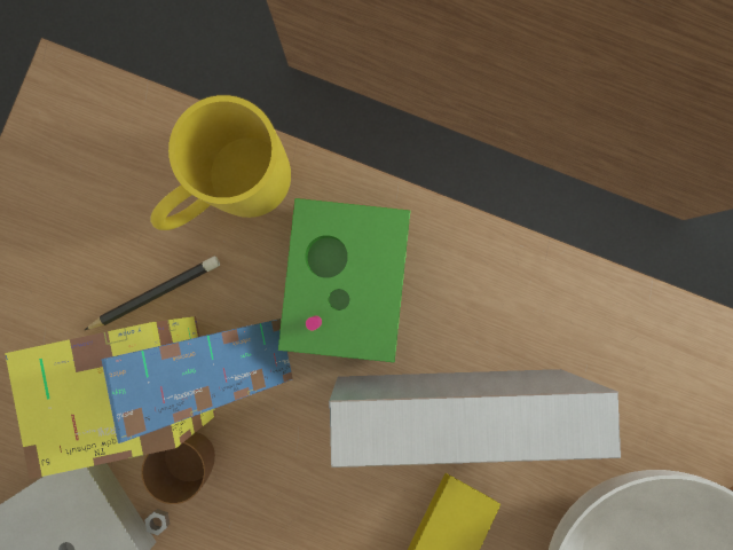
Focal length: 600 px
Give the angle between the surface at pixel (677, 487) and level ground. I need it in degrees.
53
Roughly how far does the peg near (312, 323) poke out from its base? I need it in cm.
2.9
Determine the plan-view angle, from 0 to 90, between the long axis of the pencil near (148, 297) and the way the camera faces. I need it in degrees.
62
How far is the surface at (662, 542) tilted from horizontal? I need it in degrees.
0
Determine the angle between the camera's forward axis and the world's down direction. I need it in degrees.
2
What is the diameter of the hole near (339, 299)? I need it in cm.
1.6
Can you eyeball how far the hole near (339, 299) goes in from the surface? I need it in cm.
0.9
